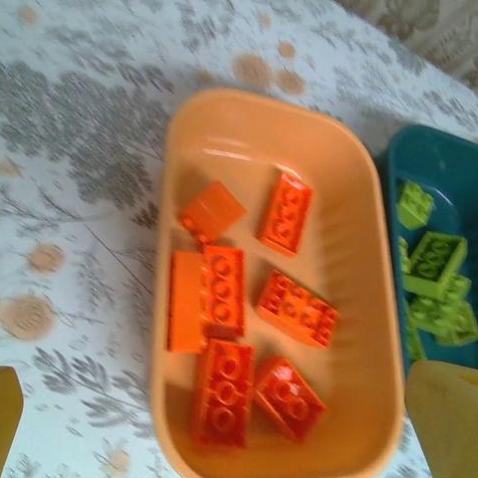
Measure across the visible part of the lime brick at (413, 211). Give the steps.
True size ~ 4.0 cm
Endpoints: (410, 228), (419, 186)
Size in the image = sqrt((419 - 410)**2 + (228 - 186)**2) = 43 px
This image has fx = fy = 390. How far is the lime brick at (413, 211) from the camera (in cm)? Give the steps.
Distance = focal length * true size / size in the image = 390 * 4.0 / 43 = 36.3 cm
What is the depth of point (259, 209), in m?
0.318
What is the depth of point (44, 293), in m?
0.247
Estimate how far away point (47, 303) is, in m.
0.247
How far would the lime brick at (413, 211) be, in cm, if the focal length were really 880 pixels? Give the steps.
Distance = focal length * true size / size in the image = 880 * 4.0 / 43 = 81.9 cm
